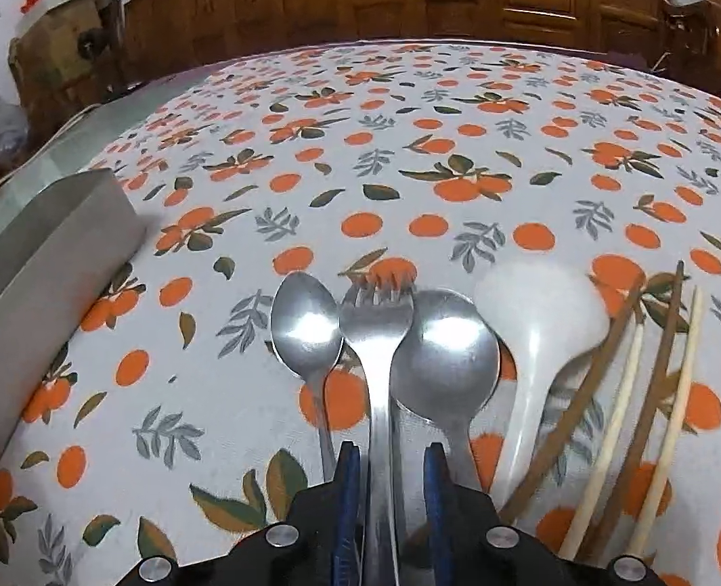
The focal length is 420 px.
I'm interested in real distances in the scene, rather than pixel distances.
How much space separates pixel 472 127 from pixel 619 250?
0.16 metres

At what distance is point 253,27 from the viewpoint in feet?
4.13

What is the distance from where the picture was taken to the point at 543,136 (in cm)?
26.6

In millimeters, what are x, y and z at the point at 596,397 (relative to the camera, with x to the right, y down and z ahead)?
(84, 35, 128)

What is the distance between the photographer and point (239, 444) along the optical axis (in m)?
0.14

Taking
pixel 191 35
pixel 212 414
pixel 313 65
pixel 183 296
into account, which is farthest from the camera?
pixel 191 35

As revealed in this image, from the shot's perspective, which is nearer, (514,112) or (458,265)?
(458,265)

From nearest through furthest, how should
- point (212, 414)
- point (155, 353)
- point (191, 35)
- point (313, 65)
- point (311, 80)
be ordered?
1. point (212, 414)
2. point (155, 353)
3. point (311, 80)
4. point (313, 65)
5. point (191, 35)

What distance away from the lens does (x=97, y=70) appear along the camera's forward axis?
1436mm

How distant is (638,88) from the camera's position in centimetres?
35.0

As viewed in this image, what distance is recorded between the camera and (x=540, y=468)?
11.3 centimetres

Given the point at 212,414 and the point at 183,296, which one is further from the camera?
the point at 183,296

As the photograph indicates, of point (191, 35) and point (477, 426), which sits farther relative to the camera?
point (191, 35)

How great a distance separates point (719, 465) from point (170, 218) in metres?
0.33

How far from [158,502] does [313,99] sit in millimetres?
378

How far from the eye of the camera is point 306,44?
120.9 centimetres

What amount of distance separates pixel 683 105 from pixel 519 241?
0.35m

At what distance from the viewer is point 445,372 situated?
0.14 m

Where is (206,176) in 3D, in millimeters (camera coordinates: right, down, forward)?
(-121, -94, 305)

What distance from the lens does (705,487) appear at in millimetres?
93

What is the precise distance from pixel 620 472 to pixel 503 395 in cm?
5.0

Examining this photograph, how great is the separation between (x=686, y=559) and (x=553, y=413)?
0.235ft

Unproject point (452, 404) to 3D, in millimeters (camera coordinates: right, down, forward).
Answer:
(31, 37, 133)
